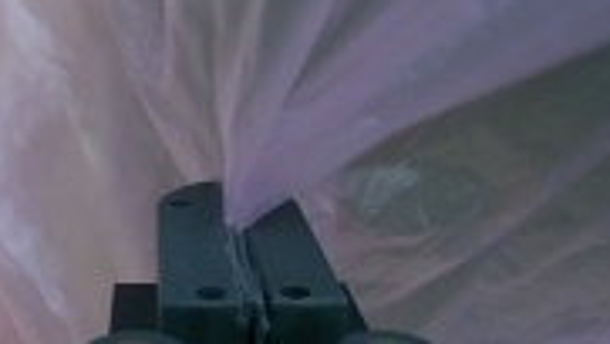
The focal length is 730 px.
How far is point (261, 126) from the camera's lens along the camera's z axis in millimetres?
108

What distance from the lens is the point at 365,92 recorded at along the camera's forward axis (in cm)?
10.9

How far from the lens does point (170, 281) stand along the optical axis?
0.085 metres

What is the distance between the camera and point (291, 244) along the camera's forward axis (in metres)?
0.099

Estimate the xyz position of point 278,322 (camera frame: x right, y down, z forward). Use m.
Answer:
(-0.003, 0.017, 0.082)

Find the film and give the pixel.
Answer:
[460,52]

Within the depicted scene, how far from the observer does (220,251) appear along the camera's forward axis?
3.72 inches

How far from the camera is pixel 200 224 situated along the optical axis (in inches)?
4.04

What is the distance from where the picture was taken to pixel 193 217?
10.6cm

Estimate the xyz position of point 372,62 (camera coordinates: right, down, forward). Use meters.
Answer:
(0.009, -0.015, 0.106)

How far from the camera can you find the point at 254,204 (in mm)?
110
